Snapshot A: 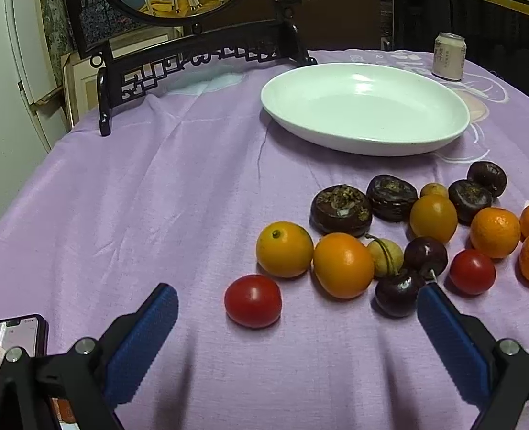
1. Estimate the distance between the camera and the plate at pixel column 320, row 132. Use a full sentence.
In camera coordinates, the plate at pixel column 320, row 132 has a depth of 24.6 cm.
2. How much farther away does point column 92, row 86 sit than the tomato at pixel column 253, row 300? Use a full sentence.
Behind the tomato at pixel column 253, row 300, at a greater camera distance, sits point column 92, row 86, by 97.1 cm.
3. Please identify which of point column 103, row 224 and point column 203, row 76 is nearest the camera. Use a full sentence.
Comparing point column 103, row 224 with point column 203, row 76, the nearer to the camera is point column 103, row 224.
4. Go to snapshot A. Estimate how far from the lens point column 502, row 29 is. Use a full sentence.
The distance between the lens and point column 502, row 29 is 75.4 cm.
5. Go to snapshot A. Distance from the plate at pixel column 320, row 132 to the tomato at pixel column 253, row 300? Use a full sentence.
Between the tomato at pixel column 253, row 300 and the plate at pixel column 320, row 132, the distance is 16.1 cm.
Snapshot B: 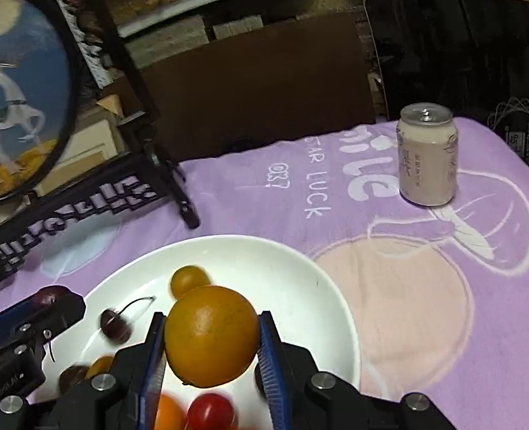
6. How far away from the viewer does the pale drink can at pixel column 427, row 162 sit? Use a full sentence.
The pale drink can at pixel column 427, row 162 is at a depth of 26.9 cm.
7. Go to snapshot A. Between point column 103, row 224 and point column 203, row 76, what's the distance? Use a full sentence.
A straight line from point column 103, row 224 to point column 203, row 76 would be 40.0 cm long.
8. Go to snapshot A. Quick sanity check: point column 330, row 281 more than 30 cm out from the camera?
no
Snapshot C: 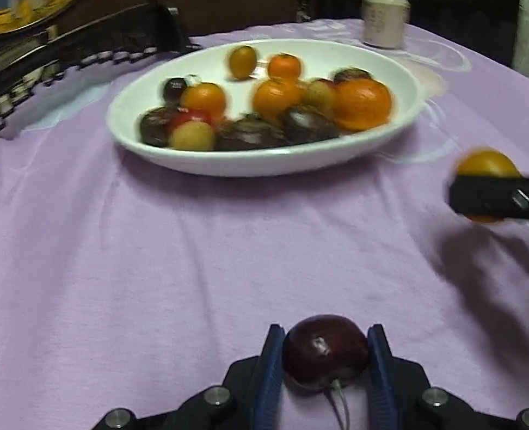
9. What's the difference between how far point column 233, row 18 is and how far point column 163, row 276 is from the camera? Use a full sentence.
Depth-wise, point column 233, row 18 exceeds point column 163, row 276 by 81.9 cm.
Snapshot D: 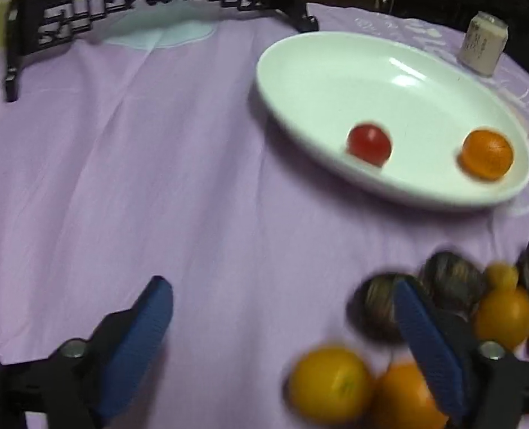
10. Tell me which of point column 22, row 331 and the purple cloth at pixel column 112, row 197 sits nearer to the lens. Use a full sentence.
Measured from the camera, the closer of point column 22, row 331 and the purple cloth at pixel column 112, row 197 is point column 22, row 331.
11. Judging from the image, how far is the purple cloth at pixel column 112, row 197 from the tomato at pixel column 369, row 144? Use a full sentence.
The direct distance between the purple cloth at pixel column 112, row 197 and the tomato at pixel column 369, row 144 works out to 16.7 cm.
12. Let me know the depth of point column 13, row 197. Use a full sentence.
The range from the camera to point column 13, row 197 is 19.3 cm.
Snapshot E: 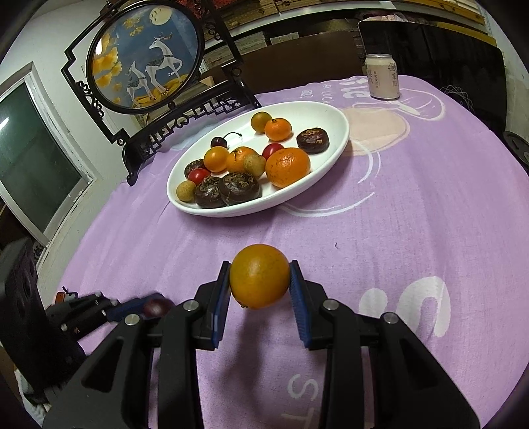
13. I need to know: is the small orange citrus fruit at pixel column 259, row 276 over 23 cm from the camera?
no
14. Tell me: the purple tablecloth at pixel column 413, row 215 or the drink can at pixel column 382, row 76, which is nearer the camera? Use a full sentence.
Looking at the purple tablecloth at pixel column 413, row 215 and the drink can at pixel column 382, row 76, what sits nearer the lens is the purple tablecloth.
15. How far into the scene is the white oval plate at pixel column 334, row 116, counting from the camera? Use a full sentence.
Along the camera's viewing axis, the white oval plate at pixel column 334, row 116 is 23.8 cm out.
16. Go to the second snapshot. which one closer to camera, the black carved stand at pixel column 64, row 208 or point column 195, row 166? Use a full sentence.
Measured from the camera, the closer of the black carved stand at pixel column 64, row 208 and point column 195, row 166 is the black carved stand at pixel column 64, row 208.
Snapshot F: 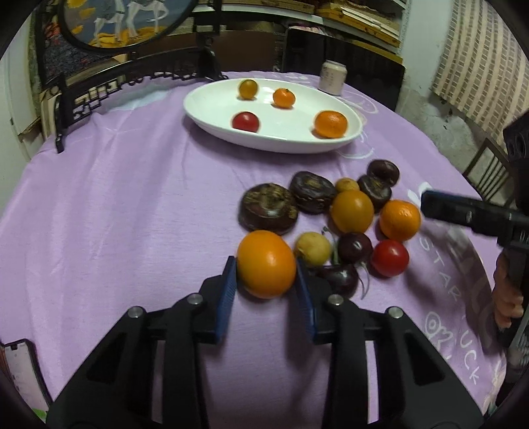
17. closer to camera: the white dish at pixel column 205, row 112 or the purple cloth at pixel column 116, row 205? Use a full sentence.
Of the white dish at pixel column 205, row 112 and the purple cloth at pixel column 116, row 205, the shallower in depth is the purple cloth.
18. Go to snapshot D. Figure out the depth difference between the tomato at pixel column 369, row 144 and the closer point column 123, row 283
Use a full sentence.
Taking point column 123, row 283 as the reference, the tomato at pixel column 369, row 144 is farther away by 4.8 cm.
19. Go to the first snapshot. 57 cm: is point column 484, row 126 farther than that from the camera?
no
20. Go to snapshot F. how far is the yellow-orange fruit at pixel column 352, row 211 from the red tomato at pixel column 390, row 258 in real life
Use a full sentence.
The real-world distance between the red tomato at pixel column 390, row 258 and the yellow-orange fruit at pixel column 352, row 211 is approximately 4.6 cm.
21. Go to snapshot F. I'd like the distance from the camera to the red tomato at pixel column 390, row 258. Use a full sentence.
Relative to the camera, the red tomato at pixel column 390, row 258 sits at a depth of 12.3 cm.
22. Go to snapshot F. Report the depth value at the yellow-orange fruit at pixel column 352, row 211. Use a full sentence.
The range from the camera to the yellow-orange fruit at pixel column 352, row 211 is 14.4 cm.
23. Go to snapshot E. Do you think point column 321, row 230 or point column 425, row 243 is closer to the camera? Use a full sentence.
Of point column 321, row 230 and point column 425, row 243, the one in front from the camera's view is point column 425, row 243.
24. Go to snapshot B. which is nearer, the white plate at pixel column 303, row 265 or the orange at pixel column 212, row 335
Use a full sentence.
Of the two, the white plate at pixel column 303, row 265 and the orange at pixel column 212, row 335, the one nearest the camera is the orange.
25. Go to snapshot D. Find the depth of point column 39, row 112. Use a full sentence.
From where the picture was taken, point column 39, row 112 is about 25.7 cm away.
